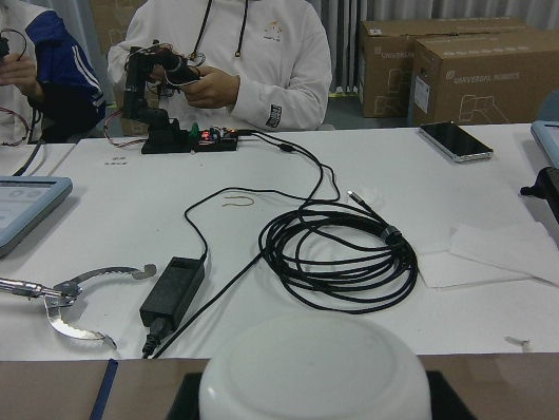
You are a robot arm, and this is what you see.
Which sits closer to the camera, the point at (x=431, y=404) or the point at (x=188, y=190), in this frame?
The point at (x=431, y=404)
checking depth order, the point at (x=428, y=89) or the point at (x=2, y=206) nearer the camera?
The point at (x=2, y=206)
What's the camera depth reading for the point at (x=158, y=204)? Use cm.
85.4 cm
